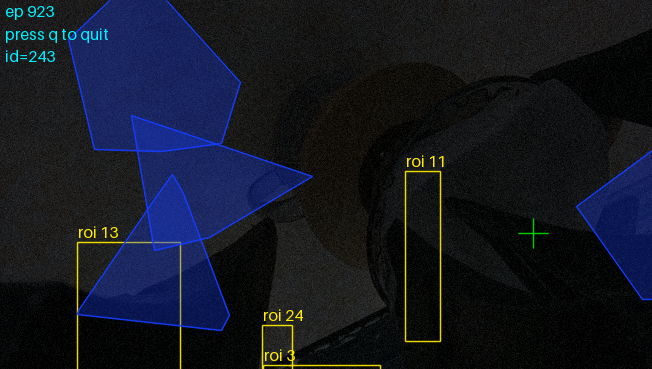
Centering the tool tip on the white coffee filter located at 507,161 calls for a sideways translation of 0.078 m to the right.
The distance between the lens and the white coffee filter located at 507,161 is 0.147 m.
